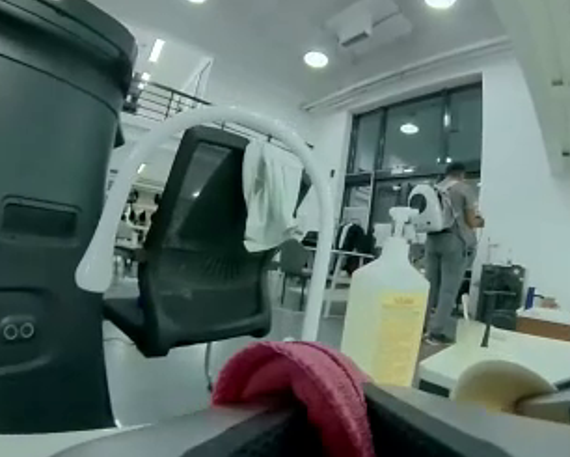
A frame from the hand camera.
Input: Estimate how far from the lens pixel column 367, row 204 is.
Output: 6230 mm
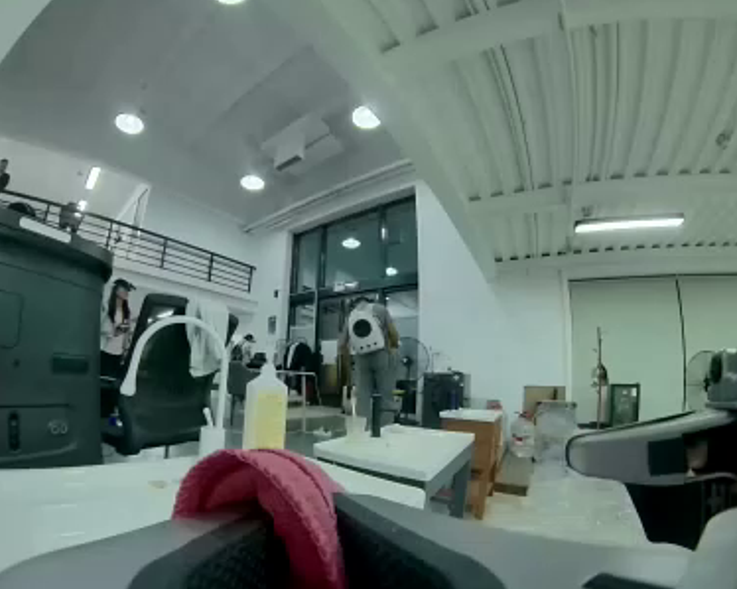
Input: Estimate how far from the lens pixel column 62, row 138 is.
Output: 3536 mm
